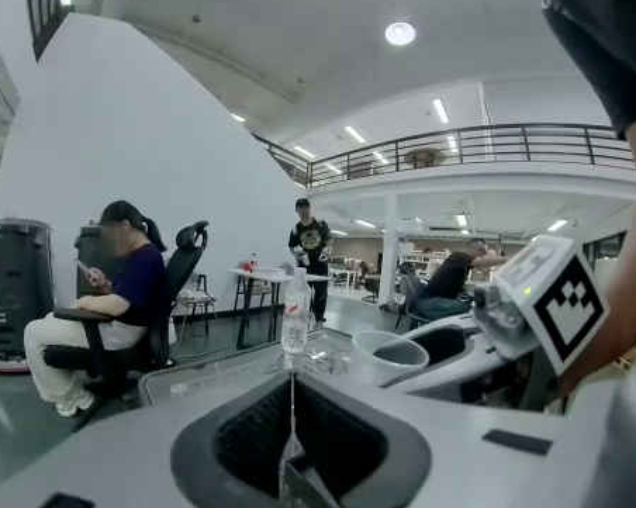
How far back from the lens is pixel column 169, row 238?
196.1cm.

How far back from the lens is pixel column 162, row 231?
189.7cm.

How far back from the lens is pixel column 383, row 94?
454.3cm.

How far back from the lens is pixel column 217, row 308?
245.7cm.

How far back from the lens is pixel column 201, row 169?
222.4cm.

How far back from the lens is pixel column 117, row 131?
140.7cm.

